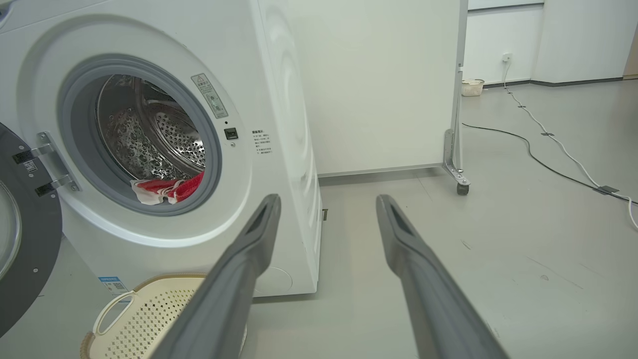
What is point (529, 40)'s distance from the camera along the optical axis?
2.345m

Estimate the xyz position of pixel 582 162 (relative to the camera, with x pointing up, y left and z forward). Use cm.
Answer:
(15.4, -113.2, 98.9)

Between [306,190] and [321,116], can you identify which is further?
[321,116]

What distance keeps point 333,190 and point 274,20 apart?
0.764 m

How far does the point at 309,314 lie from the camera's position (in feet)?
1.990

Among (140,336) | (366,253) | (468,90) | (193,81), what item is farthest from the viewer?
(468,90)

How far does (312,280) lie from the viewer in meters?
0.614

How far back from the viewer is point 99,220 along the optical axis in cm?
54.3

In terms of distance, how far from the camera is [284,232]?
1.750 ft

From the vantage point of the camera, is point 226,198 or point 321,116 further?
point 321,116

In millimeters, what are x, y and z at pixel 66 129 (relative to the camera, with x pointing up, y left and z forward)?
(135, 493, 457)

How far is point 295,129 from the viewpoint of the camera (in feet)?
1.916

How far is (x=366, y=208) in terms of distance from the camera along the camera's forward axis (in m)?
0.987

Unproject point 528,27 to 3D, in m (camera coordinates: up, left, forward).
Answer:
(1.696, -2.080, 2.283)

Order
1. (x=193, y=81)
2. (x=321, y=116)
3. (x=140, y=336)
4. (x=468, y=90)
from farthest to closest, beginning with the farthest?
(x=468, y=90) → (x=321, y=116) → (x=140, y=336) → (x=193, y=81)

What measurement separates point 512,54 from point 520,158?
2.111m

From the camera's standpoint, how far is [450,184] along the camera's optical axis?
1051 mm

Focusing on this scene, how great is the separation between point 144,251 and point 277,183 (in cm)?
38.2

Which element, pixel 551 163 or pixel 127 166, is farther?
pixel 551 163

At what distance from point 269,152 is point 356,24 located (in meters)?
0.691

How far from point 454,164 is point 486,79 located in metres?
2.285

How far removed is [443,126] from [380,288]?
724 mm

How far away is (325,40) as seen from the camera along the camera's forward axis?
869mm
